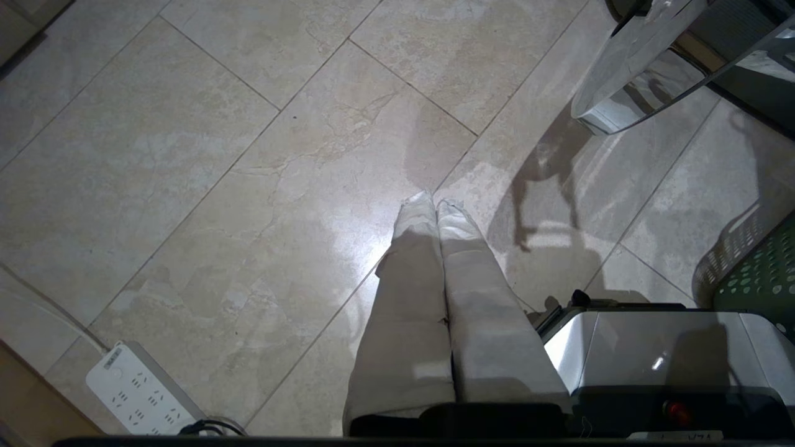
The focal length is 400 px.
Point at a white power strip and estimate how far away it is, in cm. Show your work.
Location: (133, 392)
Edge pixels: (118, 420), (167, 374)
Span in the image = √((167 - 118)² + (420 - 374)²) = 67 px
Real span ≈ 11.5 cm
Depth = focal length × real span / span in the image = 400 × 11.5 / 67 = 68.7 cm
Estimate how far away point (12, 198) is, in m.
0.806
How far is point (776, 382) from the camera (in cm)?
49.6
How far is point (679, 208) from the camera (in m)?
0.769
